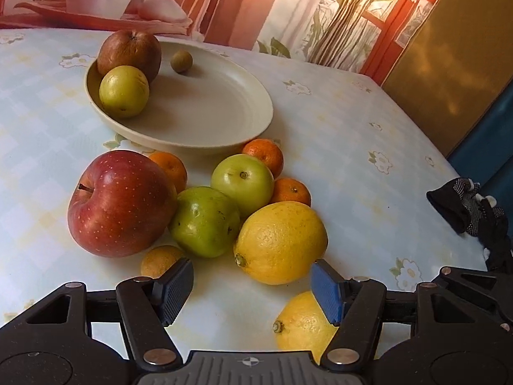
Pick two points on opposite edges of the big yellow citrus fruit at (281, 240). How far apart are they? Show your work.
Actual span ≈ 5.9 cm
Edges: (250, 275), (310, 208)
Apparent span = √((310 − 250)² + (275 − 208)²) = 90 px
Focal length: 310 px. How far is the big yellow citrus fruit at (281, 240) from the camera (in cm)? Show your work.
Depth = focal length × actual span / apparent span = 310 × 5.9 / 90 = 20.3 cm
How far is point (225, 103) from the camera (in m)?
0.332
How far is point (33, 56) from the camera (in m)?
0.285
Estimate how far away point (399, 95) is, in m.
0.758
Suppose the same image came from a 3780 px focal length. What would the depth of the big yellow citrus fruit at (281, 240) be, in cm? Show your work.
Depth = focal length × actual span / apparent span = 3780 × 5.9 / 90 = 247.8 cm
